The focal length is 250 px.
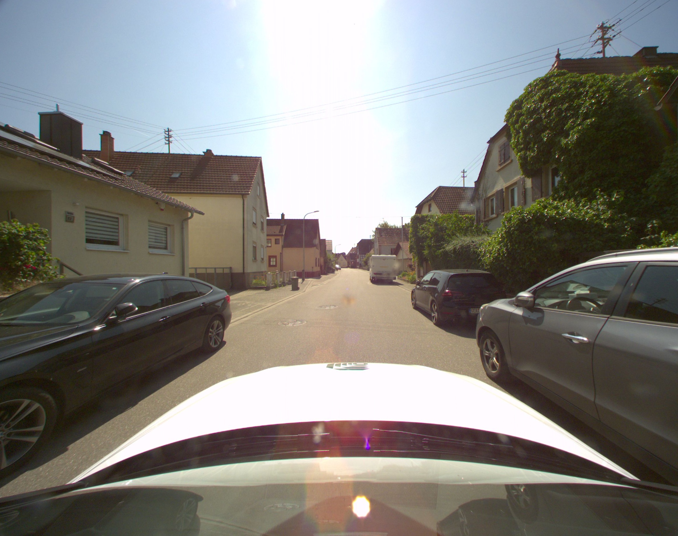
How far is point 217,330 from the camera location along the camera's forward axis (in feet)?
16.4

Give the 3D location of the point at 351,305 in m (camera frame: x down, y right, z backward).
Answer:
(1.53, 0.30, -10.08)

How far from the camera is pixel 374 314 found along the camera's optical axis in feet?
26.6

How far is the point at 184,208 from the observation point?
11.2 meters

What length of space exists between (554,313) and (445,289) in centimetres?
395

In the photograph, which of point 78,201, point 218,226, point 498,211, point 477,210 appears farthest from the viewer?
point 218,226

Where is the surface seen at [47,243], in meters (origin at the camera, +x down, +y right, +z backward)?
(-0.48, -6.10, -5.22)

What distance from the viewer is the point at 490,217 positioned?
1372 centimetres

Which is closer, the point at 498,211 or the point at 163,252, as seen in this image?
the point at 163,252

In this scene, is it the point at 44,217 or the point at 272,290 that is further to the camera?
the point at 272,290

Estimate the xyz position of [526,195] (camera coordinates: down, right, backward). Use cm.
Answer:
(-300, 787, -1091)

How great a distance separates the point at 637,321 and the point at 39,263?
8871mm

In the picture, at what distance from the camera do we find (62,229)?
716cm

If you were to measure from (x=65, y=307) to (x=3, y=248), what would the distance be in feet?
7.84

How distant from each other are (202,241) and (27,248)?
42.9 feet

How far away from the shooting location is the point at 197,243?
17320 mm

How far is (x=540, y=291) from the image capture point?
2727 millimetres

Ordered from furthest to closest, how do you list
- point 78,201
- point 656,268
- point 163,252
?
point 163,252 > point 78,201 > point 656,268

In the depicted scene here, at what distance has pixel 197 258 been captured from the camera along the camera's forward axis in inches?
682

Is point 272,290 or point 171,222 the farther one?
point 272,290

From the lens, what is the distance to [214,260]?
17449 mm

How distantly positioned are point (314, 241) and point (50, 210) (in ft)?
102

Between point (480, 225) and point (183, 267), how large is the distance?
16.1m
